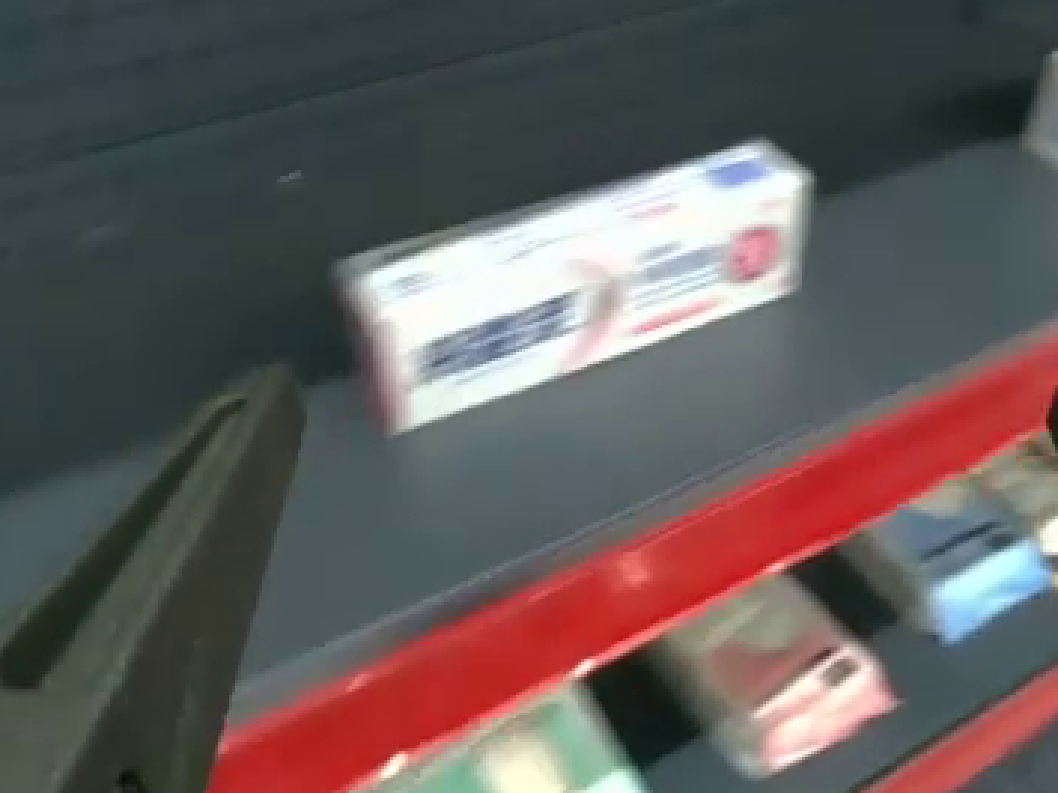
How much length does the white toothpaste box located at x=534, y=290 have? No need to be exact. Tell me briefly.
I'd guess 19 centimeters.
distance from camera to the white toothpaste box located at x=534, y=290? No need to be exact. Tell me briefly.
Estimated at 38 centimeters.
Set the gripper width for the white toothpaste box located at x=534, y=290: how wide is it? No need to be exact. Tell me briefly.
Approximately 7 centimeters.
